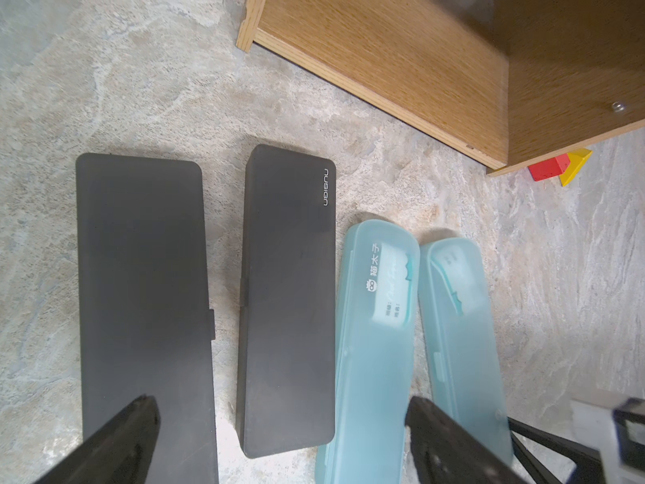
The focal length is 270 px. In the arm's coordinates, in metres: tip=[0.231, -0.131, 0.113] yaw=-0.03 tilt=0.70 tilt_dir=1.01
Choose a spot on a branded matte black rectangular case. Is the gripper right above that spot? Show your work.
Branded matte black rectangular case: at (287, 294)
Going straight down, the gripper lands at: (226, 347)
Offset right in the image ≈ 0.037 m
Offset up in the image ≈ 0.034 m
Image right, in the arm's axes = (cos(yaw), sin(yaw)) = (cos(-0.03), sin(-0.03)) = (1.000, -0.030)
Image up, in the arm's axes = (-sin(yaw), cos(yaw)) = (0.030, 1.000)
Move = offset right × image right + offset up × image up = 0.037 × (1.000, -0.030) + 0.034 × (0.030, 1.000) = (0.038, 0.033) m
Target = tip + move = (0.231, -0.131) + (0.038, 0.033) = (0.269, -0.098) m
Length of the move = √(0.038² + 0.033²) = 0.050 m
Lined up (within 0.02 m)? 0.050 ≥ 0.02, so no
